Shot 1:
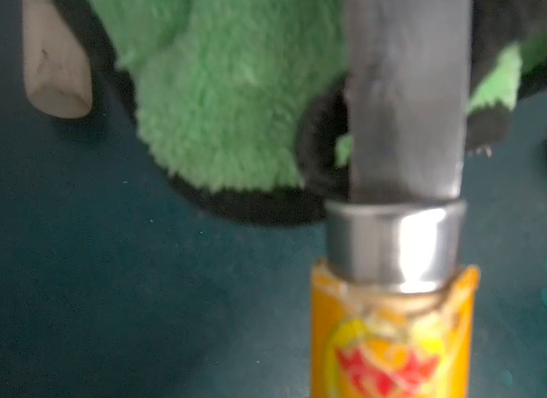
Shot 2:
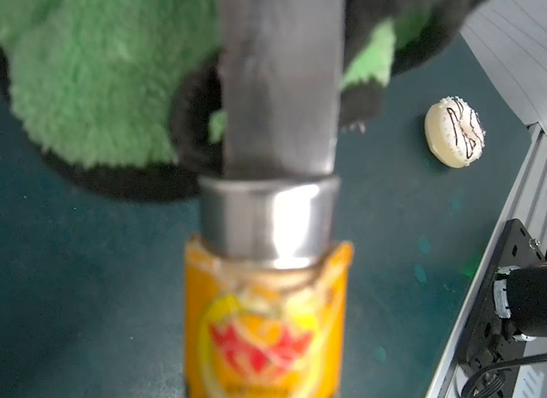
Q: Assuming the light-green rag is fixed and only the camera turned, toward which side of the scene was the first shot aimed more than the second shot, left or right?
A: left
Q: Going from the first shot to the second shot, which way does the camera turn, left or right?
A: right
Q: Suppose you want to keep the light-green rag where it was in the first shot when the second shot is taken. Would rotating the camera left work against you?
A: no
